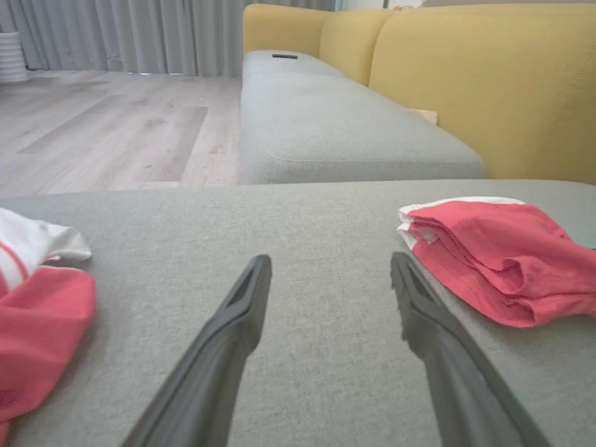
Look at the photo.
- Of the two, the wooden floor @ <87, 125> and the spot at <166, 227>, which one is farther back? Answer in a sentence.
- Measured from the camera, the farther of the wooden floor @ <87, 125> and the spot at <166, 227> is the wooden floor @ <87, 125>.
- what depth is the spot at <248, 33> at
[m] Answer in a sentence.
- From the lens, the spot at <248, 33> is about 2.587m away.
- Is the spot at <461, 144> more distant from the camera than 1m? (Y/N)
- N
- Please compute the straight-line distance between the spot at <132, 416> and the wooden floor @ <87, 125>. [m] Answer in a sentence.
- From the spot at <132, 416> to the wooden floor @ <87, 125> it is 2.074m.
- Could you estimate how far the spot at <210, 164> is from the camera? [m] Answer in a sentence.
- In camera coordinates, the spot at <210, 164> has a depth of 1.421m.
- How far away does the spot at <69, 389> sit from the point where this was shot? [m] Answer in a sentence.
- From where the picture was taken, the spot at <69, 389> is about 0.172m away.
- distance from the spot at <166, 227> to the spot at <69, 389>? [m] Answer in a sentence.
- Between the spot at <166, 227> and the spot at <69, 389>, the distance is 0.163m.
